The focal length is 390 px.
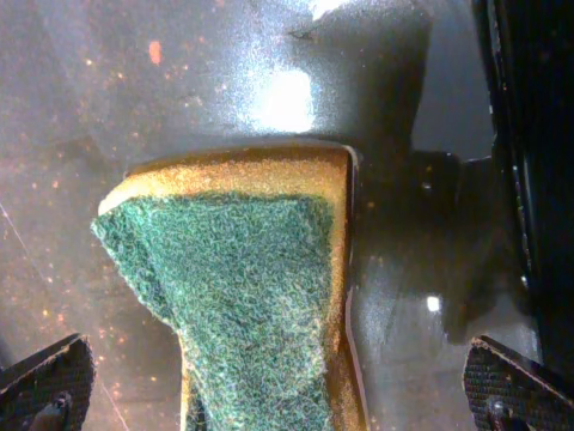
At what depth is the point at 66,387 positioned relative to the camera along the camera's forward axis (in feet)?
0.271

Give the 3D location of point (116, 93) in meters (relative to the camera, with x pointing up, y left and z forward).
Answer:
(0.031, 0.043, 0.097)

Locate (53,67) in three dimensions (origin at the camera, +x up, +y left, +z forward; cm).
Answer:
(3.7, 5.9, 9.6)

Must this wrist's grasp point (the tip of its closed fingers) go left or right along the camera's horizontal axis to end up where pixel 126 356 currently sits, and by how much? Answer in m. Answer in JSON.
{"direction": "left", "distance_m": 0.052}

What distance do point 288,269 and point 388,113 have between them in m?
0.044

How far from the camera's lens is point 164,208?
3.53 inches

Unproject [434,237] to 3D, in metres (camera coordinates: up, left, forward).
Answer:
(-0.006, -0.037, 0.099)

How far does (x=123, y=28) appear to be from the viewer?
90mm

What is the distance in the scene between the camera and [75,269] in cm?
11.9

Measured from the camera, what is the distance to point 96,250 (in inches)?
4.53

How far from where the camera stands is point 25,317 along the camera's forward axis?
12.9 cm

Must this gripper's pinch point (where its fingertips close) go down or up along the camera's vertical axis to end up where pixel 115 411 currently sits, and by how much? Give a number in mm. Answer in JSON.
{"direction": "down", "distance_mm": 37}

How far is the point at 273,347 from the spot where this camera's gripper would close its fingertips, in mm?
8

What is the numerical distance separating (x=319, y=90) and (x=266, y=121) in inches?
0.58

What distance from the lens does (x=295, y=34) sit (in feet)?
0.282

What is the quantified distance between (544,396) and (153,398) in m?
0.118

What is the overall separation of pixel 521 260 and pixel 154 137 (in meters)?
0.098

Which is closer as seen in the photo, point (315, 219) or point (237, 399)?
point (315, 219)

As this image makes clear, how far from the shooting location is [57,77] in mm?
97

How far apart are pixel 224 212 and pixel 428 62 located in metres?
0.056

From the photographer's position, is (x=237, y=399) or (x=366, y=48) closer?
(x=366, y=48)

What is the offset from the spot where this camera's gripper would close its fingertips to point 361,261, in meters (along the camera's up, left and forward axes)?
(0.022, -0.022, 0.009)

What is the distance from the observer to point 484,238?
0.097 metres

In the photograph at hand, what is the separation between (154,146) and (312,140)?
0.041 metres
